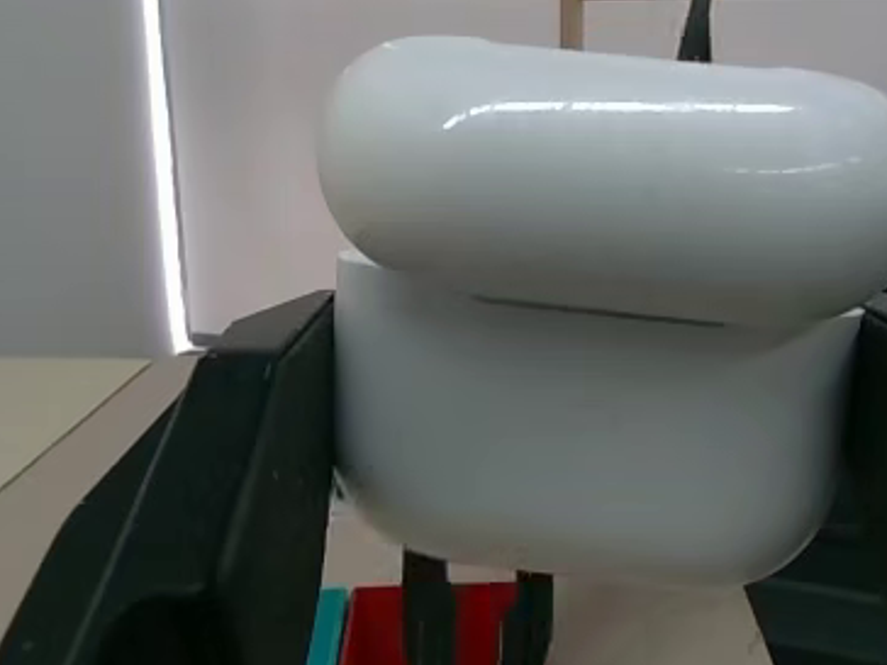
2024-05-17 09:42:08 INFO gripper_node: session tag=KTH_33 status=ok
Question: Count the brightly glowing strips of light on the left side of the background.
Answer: One

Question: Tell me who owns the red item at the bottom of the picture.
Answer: Can't tell from the photo

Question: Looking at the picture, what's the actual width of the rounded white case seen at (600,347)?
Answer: roughly 2.0 in

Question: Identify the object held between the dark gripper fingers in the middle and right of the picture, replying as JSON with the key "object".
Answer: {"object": "glossy white rounded case with a lid"}

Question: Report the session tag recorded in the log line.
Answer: The session tag is KTH_33.

